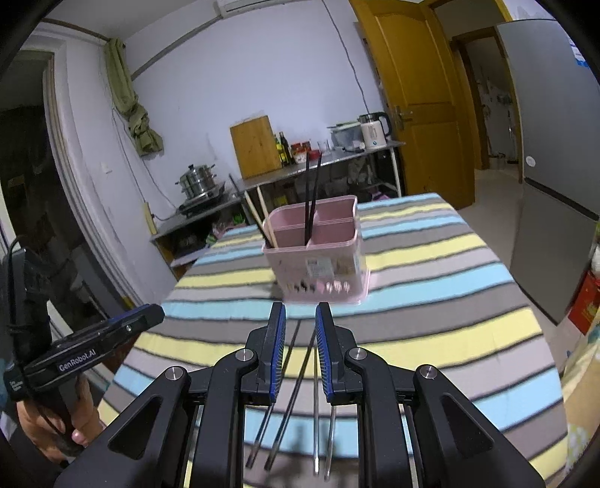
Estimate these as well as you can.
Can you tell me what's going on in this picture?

A two-fingered gripper is held over a table where several chopsticks lie in front of a pink holder with more chopsticks standing in it, with kitchen items and a wooden door in the background.

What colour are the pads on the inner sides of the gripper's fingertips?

Blue

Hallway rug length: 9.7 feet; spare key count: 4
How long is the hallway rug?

The hallway rug is 9.7 feet long.

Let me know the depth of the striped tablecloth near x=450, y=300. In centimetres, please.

27.5

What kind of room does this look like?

A home kitchen or dining area

